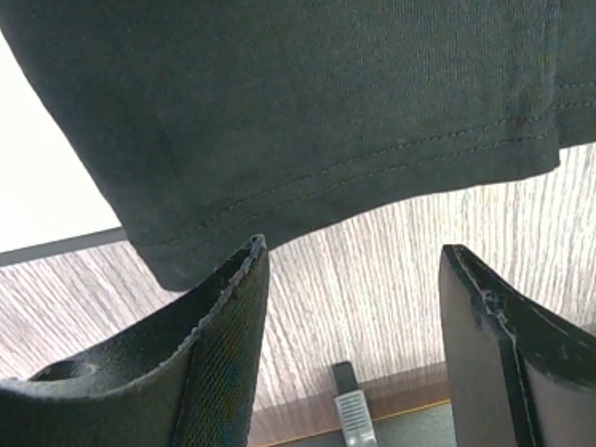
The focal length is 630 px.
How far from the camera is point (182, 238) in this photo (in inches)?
7.21

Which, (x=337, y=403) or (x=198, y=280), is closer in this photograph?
(x=198, y=280)

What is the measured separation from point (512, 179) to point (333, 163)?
0.055 meters

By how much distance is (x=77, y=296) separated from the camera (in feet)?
0.750

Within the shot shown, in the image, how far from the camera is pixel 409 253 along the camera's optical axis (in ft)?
0.768

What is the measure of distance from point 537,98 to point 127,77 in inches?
4.41

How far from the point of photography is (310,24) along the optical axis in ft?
0.520

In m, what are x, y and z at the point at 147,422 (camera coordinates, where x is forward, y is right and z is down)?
(0.065, -0.014, 0.019)

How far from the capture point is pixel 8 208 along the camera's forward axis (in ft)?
0.627

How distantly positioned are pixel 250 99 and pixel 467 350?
0.312 ft

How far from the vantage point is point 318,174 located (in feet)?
0.611

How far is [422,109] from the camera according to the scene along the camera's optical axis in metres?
0.178

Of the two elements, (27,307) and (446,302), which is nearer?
(446,302)

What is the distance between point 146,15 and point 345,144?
66 millimetres

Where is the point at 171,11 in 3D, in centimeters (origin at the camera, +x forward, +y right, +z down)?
(15.0, -3.0, -5.0)

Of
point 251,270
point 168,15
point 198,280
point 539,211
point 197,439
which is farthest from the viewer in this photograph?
point 539,211

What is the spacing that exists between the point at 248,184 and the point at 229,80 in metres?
0.032

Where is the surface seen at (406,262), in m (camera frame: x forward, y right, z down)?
(0.238, 0.042, 0.015)

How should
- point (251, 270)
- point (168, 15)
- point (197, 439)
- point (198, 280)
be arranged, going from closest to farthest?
point (197, 439) → point (251, 270) → point (168, 15) → point (198, 280)

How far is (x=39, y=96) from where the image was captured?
0.516ft

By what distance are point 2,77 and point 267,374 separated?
17.1 cm

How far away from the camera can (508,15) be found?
0.523ft

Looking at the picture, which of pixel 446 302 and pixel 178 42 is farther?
pixel 178 42
